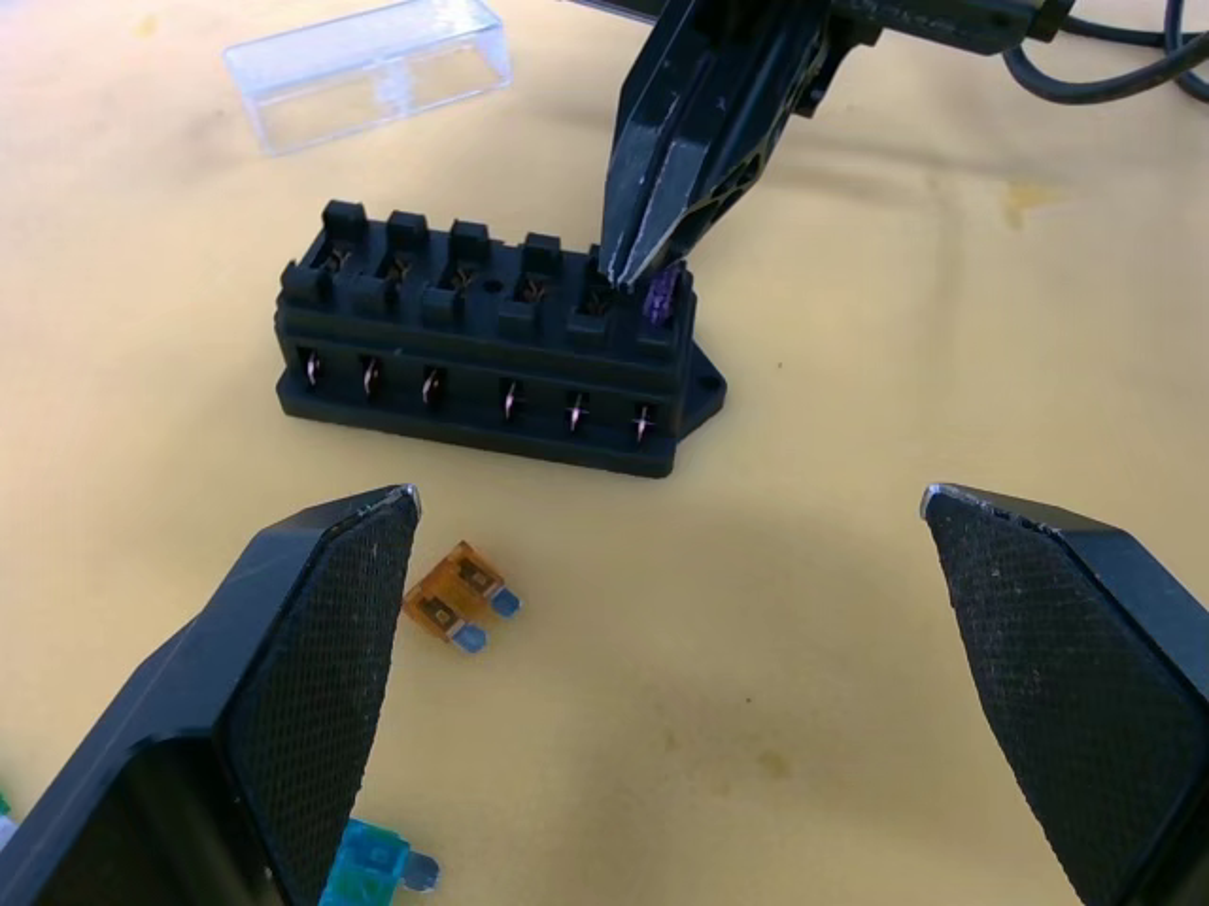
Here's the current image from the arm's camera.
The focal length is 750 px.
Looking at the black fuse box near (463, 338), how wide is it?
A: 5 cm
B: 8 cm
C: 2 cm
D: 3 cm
A
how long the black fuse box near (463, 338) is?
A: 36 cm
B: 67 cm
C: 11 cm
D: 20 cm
C
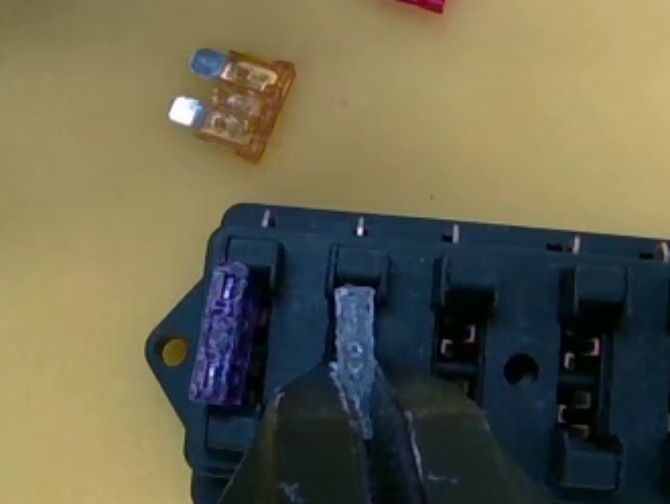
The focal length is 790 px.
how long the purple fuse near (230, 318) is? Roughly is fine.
2 cm.
